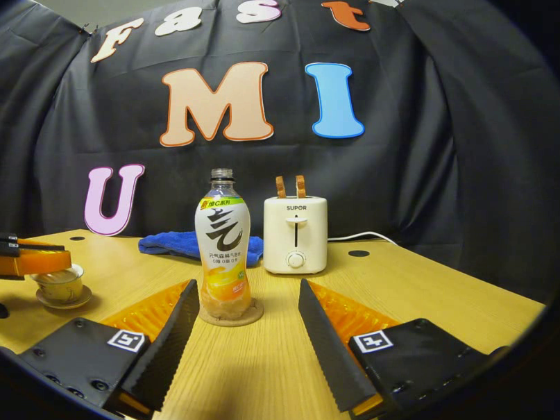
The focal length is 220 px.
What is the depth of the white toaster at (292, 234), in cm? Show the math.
Physical size ≈ 12.4 cm
Opposite edges: (264, 234), (327, 234)
Size in the image = 327 − 264 = 63 px
Depth = focal length × physical size ÷ size in the image = 220 × 12.4 ÷ 63 = 43.3 cm
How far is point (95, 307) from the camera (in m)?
0.227
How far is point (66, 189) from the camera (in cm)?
79.4
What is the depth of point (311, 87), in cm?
73.2
